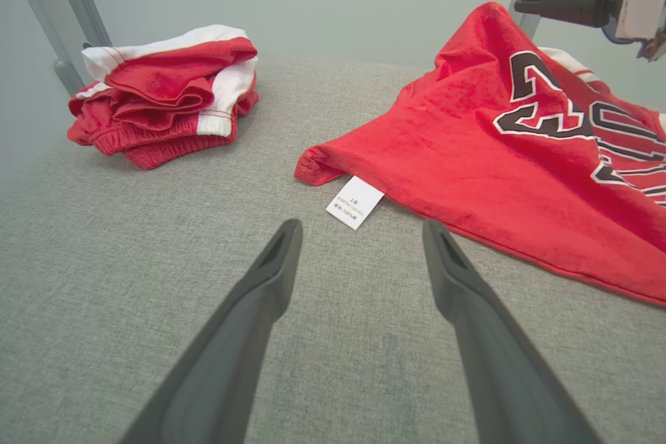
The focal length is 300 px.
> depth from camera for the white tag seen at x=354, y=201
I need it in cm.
20.2
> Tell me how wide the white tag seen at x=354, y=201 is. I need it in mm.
26
